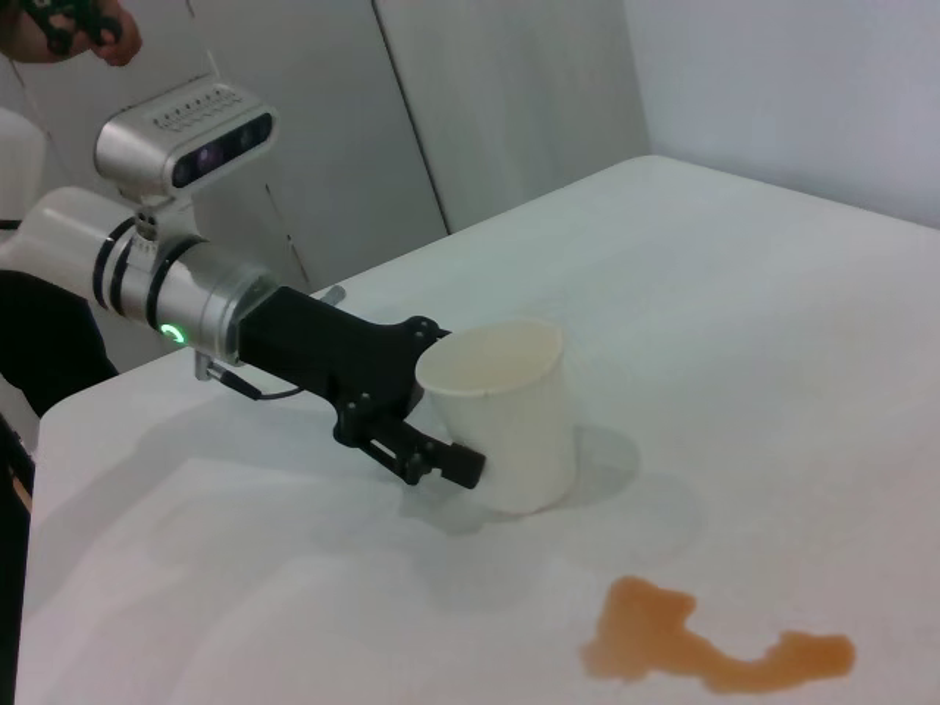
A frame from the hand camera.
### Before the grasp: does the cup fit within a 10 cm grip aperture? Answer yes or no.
yes

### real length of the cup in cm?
9.6 cm

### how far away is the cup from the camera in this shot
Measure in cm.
40.9 cm

